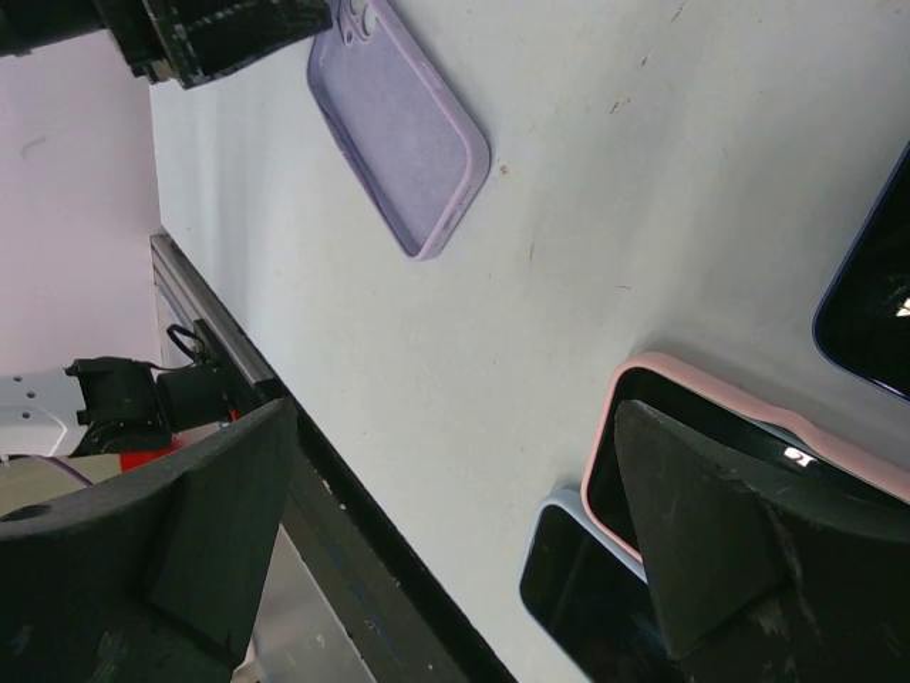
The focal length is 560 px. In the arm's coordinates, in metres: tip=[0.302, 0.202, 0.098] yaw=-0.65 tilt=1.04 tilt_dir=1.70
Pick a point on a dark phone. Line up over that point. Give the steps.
Dark phone: pixel (592, 605)
Where the gripper would land: (617, 362)
Error right in the picture ≈ -0.008 m
Error up in the picture ≈ -0.104 m
Picture right, in the arm's axes = (cos(yaw), sin(yaw)) = (cos(-0.65), sin(-0.65)) = (0.796, -0.605)
Picture up, in the arm's axes = (-sin(yaw), cos(yaw)) = (0.605, 0.796)
Move = error right · picture right + error up · picture up = -0.008 · (0.796, -0.605) + (-0.104) · (0.605, 0.796) = (-0.069, -0.078) m
Target = tip + move = (0.302, 0.202) + (-0.069, -0.078) = (0.233, 0.124) m
Length of the move = √((-0.069)² + (-0.078)²) = 0.104 m
Already lined up (within 0.02 m)? 0.104 ≥ 0.02, so no
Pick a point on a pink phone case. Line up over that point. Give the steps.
Pink phone case: pixel (855, 461)
Where the gripper would land: (617, 362)
Error right in the picture ≈ 0.072 m
Error up in the picture ≈ -0.013 m
Picture right, in the arm's axes = (cos(yaw), sin(yaw)) = (cos(-0.65), sin(-0.65)) = (0.796, -0.605)
Picture up, in the arm's axes = (-sin(yaw), cos(yaw)) = (0.605, 0.796)
Move = error right · picture right + error up · picture up = 0.072 · (0.796, -0.605) + (-0.013) · (0.605, 0.796) = (0.049, -0.054) m
Target = tip + move = (0.302, 0.202) + (0.049, -0.054) = (0.351, 0.148) m
Length of the move = √(0.049² + (-0.054)²) = 0.073 m
Already lined up (within 0.02 m)? 0.073 ≥ 0.02, so no
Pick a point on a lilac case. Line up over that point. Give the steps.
Lilac case: pixel (415, 150)
Where the gripper would land: (617, 362)
Error right in the picture ≈ -0.130 m
Error up in the picture ≈ 0.083 m
Picture right, in the arm's axes = (cos(yaw), sin(yaw)) = (cos(-0.65), sin(-0.65)) = (0.796, -0.605)
Picture up, in the arm's axes = (-sin(yaw), cos(yaw)) = (0.605, 0.796)
Move = error right · picture right + error up · picture up = -0.130 · (0.796, -0.605) + 0.083 · (0.605, 0.796) = (-0.053, 0.145) m
Target = tip + move = (0.302, 0.202) + (-0.053, 0.145) = (0.249, 0.347) m
Length of the move = √((-0.053)² + 0.145²) = 0.154 m
Already lined up (within 0.02 m)? 0.154 ≥ 0.02, so no
